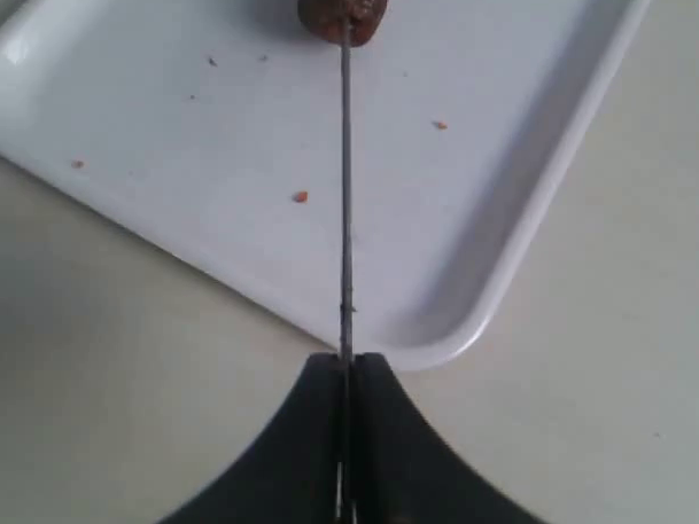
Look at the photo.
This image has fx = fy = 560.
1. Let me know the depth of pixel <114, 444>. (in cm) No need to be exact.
Approximately 17 cm.
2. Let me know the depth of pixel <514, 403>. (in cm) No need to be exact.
Approximately 18 cm.
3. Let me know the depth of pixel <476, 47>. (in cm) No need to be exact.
Approximately 21 cm.
